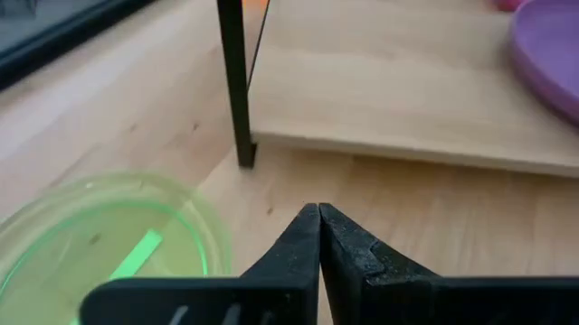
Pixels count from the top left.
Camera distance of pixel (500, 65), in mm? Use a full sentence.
The estimated depth of pixel (500, 65) from the camera is 263 millimeters.
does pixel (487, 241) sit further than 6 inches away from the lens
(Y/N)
Y
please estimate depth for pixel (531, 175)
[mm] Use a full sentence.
In camera coordinates, pixel (531, 175) has a depth of 247 millimeters.
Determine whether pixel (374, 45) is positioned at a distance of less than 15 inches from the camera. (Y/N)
Y
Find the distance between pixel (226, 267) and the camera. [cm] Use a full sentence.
The range from the camera to pixel (226, 267) is 18.9 centimeters.
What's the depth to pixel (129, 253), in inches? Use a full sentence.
Along the camera's viewing axis, pixel (129, 253) is 7.4 inches out.
